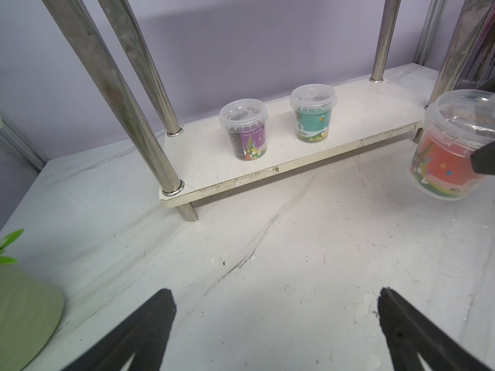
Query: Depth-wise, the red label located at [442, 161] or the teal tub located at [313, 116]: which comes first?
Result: Pretty sure it's the red label.
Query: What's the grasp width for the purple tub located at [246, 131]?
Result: That'd be about 2.3 in.
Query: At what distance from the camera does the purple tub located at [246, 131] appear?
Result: It's roughly 11.2 in from the lens.
